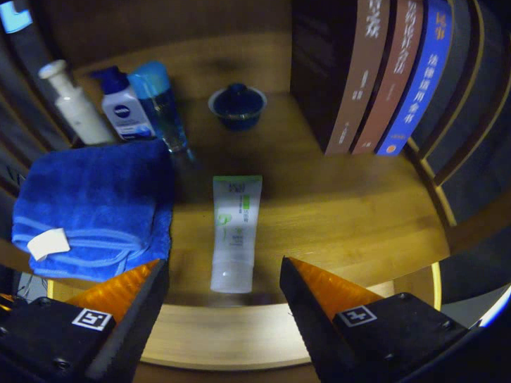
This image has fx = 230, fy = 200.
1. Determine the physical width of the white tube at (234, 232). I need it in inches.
That'd be about 1.6 in.
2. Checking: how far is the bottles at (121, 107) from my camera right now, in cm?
The bottles at (121, 107) sits about 26.2 cm away.
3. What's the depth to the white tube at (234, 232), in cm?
It's 22.0 cm away.
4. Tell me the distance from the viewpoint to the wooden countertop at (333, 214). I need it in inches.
That's 8.9 in.
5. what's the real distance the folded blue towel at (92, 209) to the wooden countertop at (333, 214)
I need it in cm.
Estimated: 24.3 cm.
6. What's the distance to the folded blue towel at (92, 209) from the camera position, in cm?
I'd estimate 18.8 cm.
